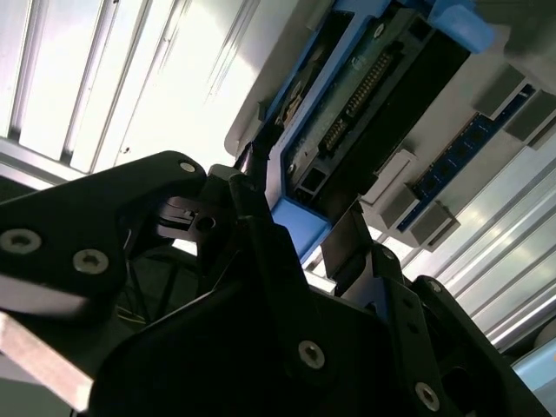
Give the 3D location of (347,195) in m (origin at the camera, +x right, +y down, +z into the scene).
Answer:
(0.025, -0.004, 0.122)

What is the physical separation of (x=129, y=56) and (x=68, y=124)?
3.01 inches

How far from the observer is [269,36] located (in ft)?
0.77

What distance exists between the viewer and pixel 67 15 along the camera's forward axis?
0.23 m

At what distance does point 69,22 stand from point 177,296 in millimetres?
1224

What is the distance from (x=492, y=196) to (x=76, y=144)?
1.175ft

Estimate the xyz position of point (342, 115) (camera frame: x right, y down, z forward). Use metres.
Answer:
(0.021, -0.029, 0.112)

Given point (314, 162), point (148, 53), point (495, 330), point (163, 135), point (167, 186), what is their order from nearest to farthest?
point (167, 186)
point (314, 162)
point (148, 53)
point (163, 135)
point (495, 330)

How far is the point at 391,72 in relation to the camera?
0.335 ft

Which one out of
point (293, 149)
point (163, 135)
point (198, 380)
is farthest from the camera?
point (163, 135)

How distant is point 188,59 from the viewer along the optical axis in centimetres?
24.3

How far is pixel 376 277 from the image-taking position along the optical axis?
4.25 inches

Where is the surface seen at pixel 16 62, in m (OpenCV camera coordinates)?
(-0.184, -0.102, 0.241)

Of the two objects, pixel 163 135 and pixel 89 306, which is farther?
pixel 163 135

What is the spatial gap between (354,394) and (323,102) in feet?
0.32

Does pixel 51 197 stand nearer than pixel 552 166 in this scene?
Yes

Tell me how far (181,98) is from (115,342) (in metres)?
0.23

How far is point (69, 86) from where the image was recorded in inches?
9.89

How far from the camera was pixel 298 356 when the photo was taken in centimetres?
6.4

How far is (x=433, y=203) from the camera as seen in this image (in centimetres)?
30.1

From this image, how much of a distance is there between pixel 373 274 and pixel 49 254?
0.09 meters

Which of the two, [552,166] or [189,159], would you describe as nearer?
[189,159]

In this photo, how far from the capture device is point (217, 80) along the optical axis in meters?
0.25
